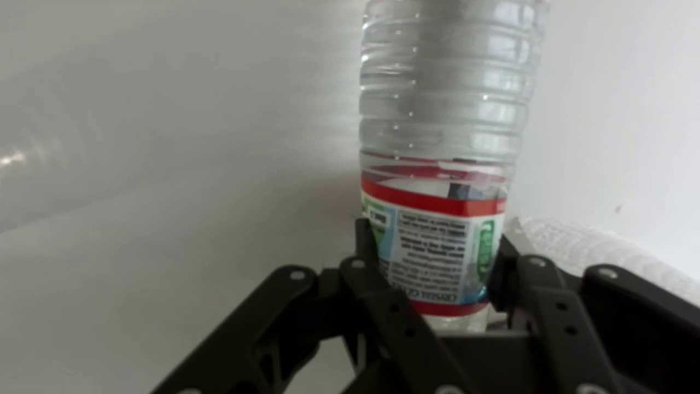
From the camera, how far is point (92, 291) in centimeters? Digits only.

21.8

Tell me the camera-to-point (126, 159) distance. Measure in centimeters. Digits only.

19.7

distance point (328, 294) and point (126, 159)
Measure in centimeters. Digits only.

13.9

